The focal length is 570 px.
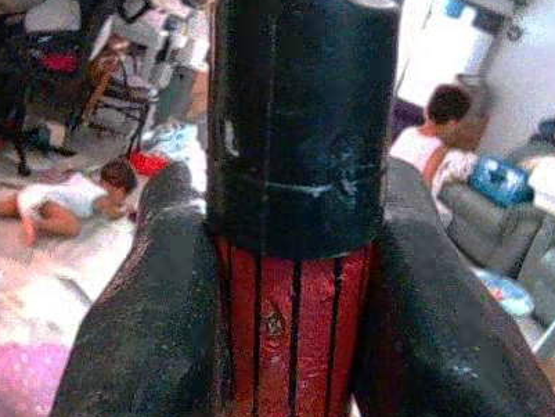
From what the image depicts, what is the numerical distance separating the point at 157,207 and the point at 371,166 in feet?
0.111

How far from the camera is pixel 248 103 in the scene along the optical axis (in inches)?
2.48

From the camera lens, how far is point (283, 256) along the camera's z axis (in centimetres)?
6.8

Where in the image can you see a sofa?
(489, 230)

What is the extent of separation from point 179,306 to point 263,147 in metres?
0.021

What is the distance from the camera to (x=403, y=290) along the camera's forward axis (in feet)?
0.222

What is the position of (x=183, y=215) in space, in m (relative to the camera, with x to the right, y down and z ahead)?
(-0.013, 0.001, 0.079)

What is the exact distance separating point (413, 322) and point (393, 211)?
0.060ft

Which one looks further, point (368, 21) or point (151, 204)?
point (151, 204)

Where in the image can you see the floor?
[2,250]

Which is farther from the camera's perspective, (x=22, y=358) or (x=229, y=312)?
(x=22, y=358)

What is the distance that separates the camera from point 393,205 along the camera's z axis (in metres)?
0.079

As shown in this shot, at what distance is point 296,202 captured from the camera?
6.5 cm

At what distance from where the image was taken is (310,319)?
73 millimetres

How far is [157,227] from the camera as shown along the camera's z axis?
3.07 inches

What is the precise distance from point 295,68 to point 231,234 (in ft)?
0.073

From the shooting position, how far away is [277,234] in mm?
67

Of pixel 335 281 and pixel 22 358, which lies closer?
pixel 335 281

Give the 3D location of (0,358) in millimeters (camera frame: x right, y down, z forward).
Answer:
(-580, 313, 1172)
